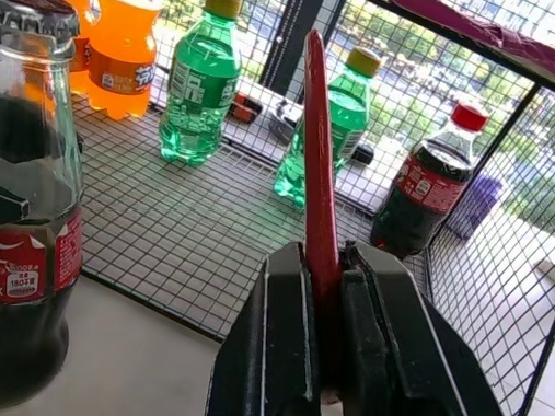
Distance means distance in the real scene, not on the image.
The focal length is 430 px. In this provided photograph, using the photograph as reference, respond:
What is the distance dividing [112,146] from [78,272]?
0.765 feet

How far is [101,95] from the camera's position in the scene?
1.323 ft

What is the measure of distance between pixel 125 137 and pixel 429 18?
309mm

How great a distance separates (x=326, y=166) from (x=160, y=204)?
0.292 m

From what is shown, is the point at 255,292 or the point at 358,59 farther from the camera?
the point at 358,59

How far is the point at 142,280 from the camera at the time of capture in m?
0.284

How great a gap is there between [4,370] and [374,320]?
0.195 metres

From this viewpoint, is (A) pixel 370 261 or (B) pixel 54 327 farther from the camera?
(B) pixel 54 327

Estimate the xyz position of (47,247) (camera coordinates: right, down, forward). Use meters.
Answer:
(-0.090, 0.016, 0.169)

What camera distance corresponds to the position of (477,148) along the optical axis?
437 mm

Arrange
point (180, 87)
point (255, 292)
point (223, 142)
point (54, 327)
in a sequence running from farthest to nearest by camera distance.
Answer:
1. point (223, 142)
2. point (180, 87)
3. point (54, 327)
4. point (255, 292)

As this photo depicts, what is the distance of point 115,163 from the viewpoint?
0.382m

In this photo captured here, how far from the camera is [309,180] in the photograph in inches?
3.64

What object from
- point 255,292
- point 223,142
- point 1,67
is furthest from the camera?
point 223,142

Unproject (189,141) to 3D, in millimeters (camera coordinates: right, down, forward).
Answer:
(-78, -59, 388)

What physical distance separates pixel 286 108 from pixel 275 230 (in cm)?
25.4

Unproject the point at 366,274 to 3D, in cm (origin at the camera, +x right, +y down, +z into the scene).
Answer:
(1.6, 1.2, 7.6)

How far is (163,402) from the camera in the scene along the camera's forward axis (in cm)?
22.7

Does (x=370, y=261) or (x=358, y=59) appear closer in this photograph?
(x=370, y=261)

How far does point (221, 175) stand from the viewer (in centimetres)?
43.6

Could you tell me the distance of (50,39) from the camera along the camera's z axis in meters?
0.149

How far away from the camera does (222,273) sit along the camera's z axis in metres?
0.321

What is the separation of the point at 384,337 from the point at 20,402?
20.9 cm
